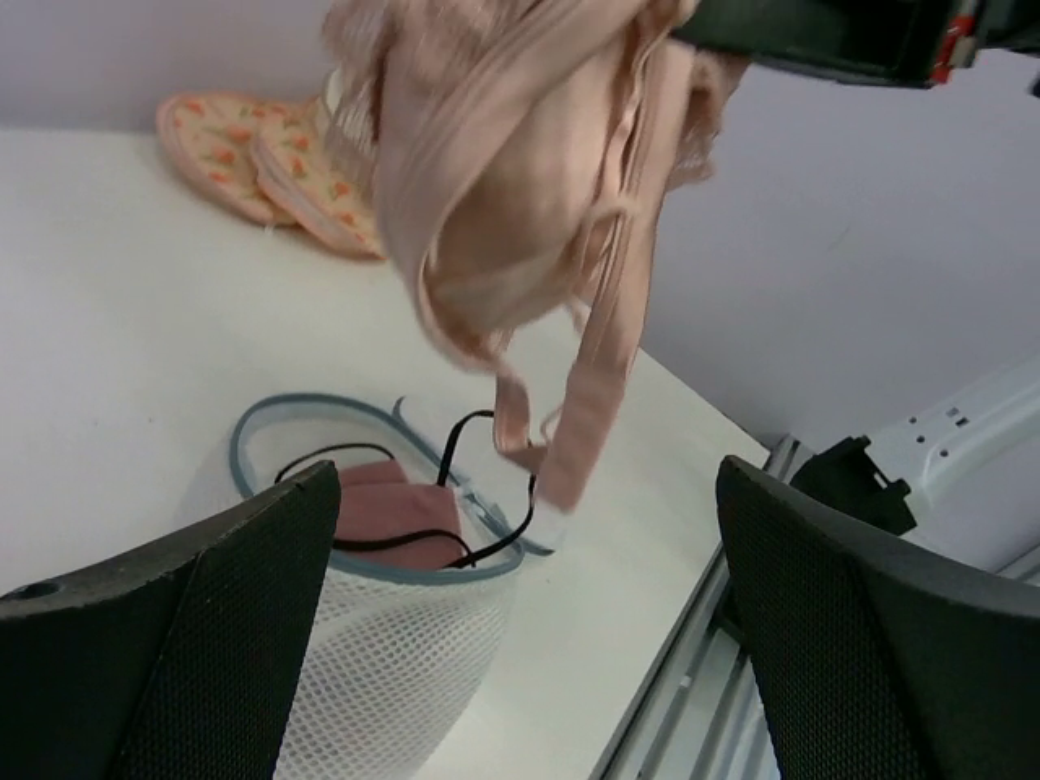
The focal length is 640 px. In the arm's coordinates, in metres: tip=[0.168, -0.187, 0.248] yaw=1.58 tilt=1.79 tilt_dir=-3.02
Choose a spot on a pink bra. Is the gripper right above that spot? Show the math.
Pink bra: at (517, 137)
Spot straight below the gripper: below the image
Offset right in the image ≈ -0.026 m
Offset up in the image ≈ 0.071 m
Image right, in the arm's axes = (cos(yaw), sin(yaw)) = (cos(1.58), sin(1.58)) = (-0.009, 1.000)
Image up, in the arm's axes = (-sin(yaw), cos(yaw)) = (-1.000, -0.009)
Move = offset right × image right + offset up × image up = -0.026 × (-0.009, 1.000) + 0.071 × (-1.000, -0.009) = (-0.071, -0.027) m
Goal = tip + move = (0.168, -0.187) + (-0.071, -0.027) = (0.097, -0.214) m
Length of the move = √((-0.071)² + (-0.027)²) = 0.076 m
Lined up (within 0.02 m)? 0.076 ≥ 0.02, so no
